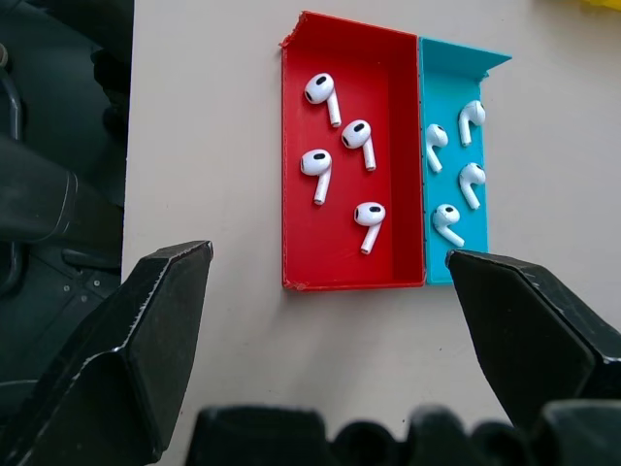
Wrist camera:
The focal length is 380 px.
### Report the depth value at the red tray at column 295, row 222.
21.9 cm.

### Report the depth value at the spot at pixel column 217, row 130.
21.3 cm.

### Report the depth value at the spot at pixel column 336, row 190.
22.9 cm.

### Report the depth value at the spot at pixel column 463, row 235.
25.6 cm.

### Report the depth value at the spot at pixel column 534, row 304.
6.9 cm.

